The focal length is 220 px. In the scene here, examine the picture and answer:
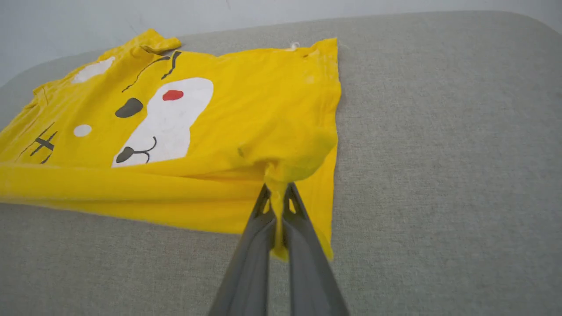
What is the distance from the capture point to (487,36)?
0.856ft

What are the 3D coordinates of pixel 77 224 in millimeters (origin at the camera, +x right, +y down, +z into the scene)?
(-185, 62, 192)

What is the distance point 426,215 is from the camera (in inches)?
6.14

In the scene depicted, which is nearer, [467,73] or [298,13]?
[467,73]

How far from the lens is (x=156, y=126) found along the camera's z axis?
0.767 ft

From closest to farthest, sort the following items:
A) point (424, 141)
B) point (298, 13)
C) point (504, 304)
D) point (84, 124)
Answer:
point (504, 304)
point (424, 141)
point (84, 124)
point (298, 13)

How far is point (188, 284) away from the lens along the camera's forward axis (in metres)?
0.158

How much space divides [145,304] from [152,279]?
17 mm

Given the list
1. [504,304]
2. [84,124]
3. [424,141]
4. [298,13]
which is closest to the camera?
[504,304]

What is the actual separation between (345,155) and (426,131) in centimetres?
7.8

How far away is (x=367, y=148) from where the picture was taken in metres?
0.190

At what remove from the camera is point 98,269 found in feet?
0.561

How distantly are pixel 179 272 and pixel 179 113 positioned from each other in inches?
6.34

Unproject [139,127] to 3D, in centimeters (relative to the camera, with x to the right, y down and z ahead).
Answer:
(-15.4, -3.2, 23.6)

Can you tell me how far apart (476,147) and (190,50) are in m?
0.384

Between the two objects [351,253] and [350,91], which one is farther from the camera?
[350,91]

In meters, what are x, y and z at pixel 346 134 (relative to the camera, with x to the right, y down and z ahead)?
(0.062, -0.021, 0.201)

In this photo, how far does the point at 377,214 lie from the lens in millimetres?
161

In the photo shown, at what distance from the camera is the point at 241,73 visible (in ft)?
0.867

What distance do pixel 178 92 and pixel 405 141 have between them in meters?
0.252

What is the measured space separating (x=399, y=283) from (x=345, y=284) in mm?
34

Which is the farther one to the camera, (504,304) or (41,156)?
(41,156)

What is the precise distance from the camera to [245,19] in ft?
1.721
